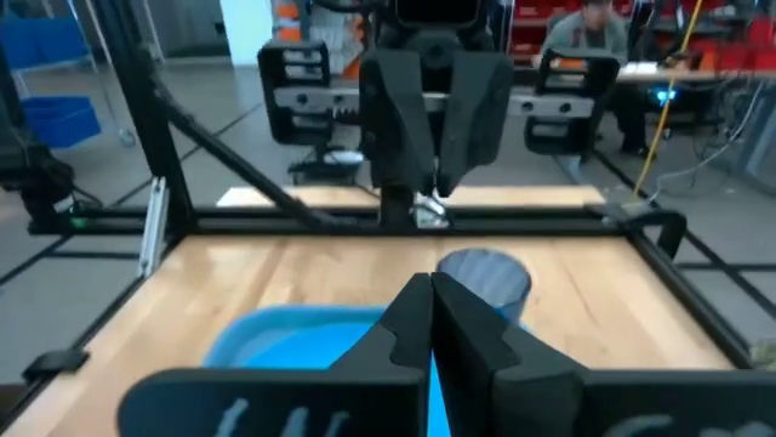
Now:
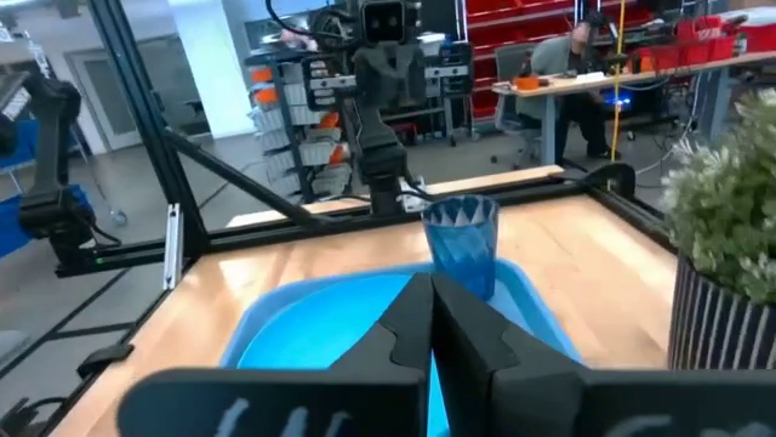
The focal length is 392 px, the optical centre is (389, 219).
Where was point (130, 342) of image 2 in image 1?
[85, 349]
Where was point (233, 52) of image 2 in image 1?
out of view
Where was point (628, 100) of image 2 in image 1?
[673, 93]
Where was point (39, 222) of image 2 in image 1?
[7, 175]
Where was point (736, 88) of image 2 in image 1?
out of view
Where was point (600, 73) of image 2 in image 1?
[654, 64]
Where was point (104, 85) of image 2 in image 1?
out of view
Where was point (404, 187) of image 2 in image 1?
[419, 198]
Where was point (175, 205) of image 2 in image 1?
[160, 179]
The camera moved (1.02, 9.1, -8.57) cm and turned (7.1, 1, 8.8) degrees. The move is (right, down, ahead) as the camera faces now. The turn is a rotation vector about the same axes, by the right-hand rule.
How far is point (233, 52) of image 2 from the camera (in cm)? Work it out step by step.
Same point in image 1: out of view, so can't triangulate
Estimated depth: about 441.8 cm
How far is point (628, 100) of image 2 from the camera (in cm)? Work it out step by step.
Same point in image 1: (673, 93)
Lens distortion: small
Corrected for the turn = (673, 93) rotated by (-7.1, -1, -8.8) degrees = (635, 107)
Disparity in x = 635 - 628 = 7 px, too small to triangulate
Estimated depth: about 315.4 cm
